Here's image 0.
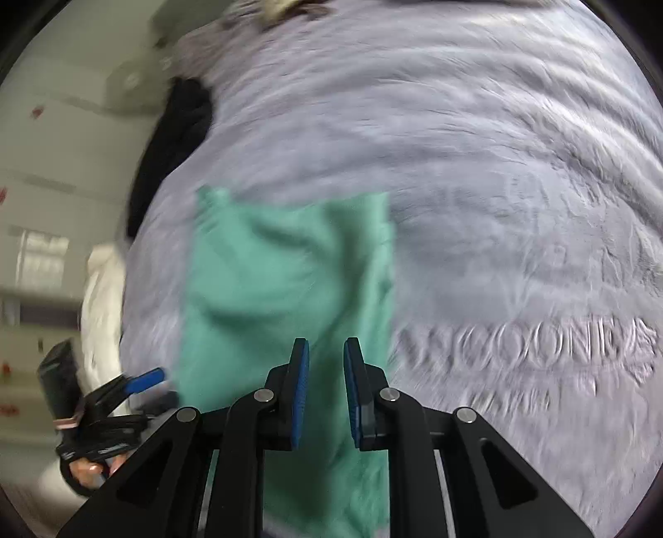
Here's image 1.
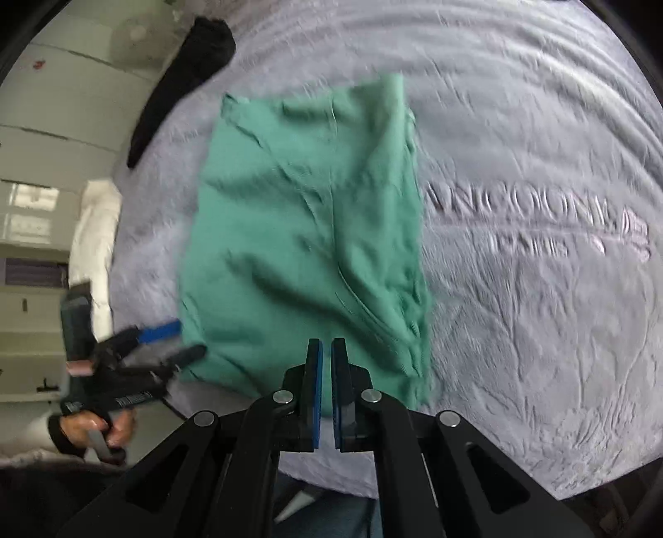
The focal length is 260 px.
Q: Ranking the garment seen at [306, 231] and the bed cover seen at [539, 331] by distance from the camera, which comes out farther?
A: The garment.
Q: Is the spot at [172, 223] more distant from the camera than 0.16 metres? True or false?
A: True.
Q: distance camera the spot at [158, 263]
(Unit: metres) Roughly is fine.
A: 0.37 metres.
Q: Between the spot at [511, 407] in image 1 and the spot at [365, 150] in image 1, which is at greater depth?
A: The spot at [365, 150] in image 1.
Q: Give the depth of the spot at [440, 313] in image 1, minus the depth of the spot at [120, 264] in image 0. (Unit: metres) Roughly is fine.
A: -0.38 metres.
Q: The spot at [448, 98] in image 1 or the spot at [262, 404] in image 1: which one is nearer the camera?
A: The spot at [262, 404] in image 1.
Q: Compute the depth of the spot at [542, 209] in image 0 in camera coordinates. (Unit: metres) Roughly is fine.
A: 0.14 metres.
